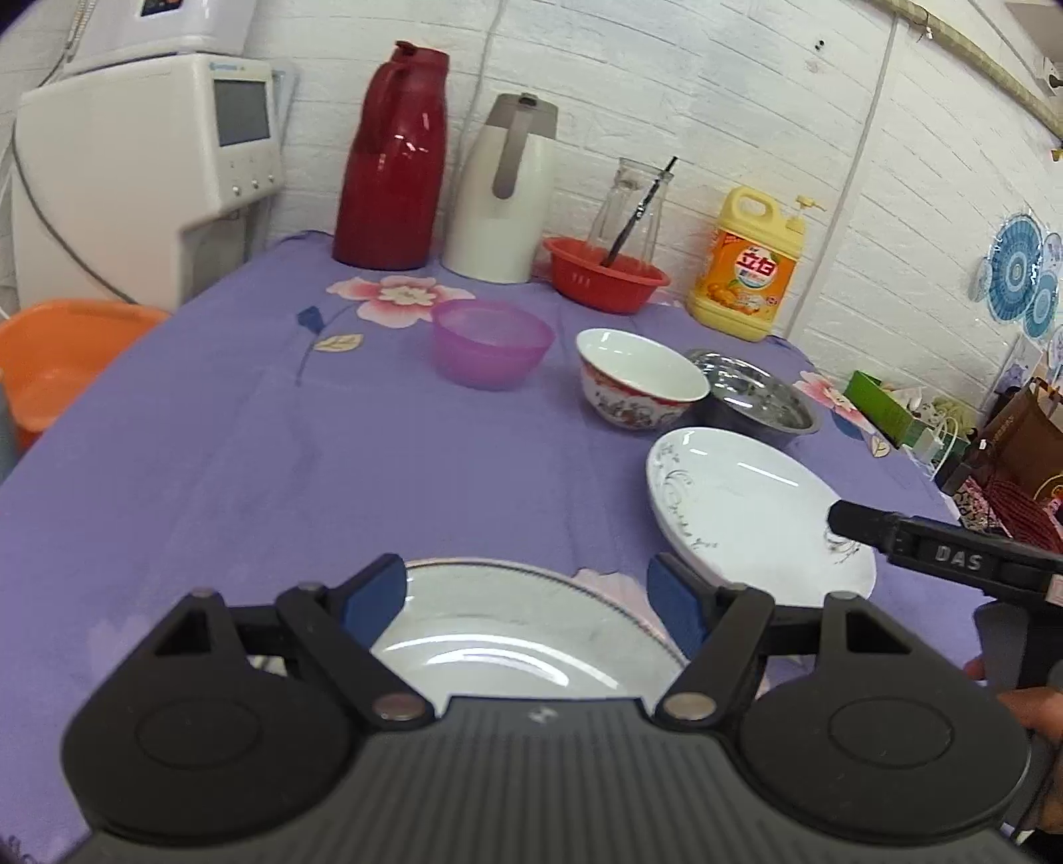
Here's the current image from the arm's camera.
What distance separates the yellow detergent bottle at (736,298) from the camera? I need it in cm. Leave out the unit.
70.4
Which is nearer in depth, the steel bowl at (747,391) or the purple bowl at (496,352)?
purple bowl
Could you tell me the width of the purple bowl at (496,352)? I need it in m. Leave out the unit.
0.088
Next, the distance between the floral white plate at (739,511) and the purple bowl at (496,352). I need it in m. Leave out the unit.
0.210
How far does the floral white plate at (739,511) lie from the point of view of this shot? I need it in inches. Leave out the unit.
13.3
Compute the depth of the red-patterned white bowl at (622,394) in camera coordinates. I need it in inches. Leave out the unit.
13.8
